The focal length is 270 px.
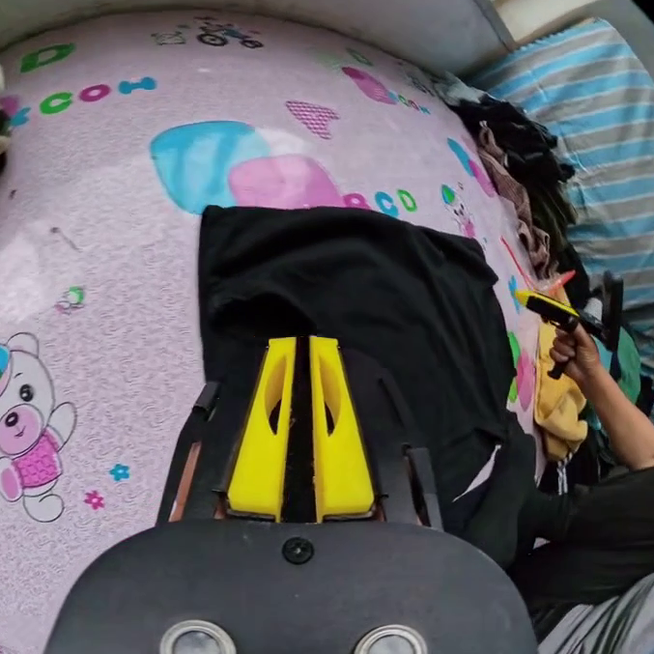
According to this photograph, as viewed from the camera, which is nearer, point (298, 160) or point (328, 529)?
point (328, 529)

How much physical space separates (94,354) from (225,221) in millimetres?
143

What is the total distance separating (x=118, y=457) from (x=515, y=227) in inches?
35.94

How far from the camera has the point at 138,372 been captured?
15.2 cm

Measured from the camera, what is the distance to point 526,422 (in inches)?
16.62

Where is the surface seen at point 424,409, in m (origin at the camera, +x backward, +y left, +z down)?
(-0.276, -0.106, 0.086)

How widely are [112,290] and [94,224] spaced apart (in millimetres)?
59

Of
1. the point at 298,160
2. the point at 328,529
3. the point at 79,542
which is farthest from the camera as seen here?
the point at 298,160

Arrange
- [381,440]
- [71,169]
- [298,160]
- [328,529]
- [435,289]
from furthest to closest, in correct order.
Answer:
[435,289], [298,160], [71,169], [381,440], [328,529]

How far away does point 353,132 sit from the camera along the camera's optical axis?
13.86 inches

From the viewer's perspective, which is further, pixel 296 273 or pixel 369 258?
pixel 369 258

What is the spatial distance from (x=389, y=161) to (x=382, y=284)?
0.786 feet

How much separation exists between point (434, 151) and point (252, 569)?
0.68m

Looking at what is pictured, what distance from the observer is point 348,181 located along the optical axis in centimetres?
30.9

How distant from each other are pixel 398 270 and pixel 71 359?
31.3 cm

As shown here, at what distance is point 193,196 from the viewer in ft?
0.65

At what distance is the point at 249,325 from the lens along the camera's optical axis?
207 mm

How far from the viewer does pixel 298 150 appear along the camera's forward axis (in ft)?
0.92

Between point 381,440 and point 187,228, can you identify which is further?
point 187,228

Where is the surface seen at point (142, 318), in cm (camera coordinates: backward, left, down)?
(-16.0, 12.6, -0.8)

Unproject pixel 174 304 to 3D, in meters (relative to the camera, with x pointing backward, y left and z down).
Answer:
(-0.175, 0.108, -0.017)

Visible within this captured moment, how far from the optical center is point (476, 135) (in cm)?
69.7

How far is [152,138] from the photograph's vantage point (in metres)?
0.19
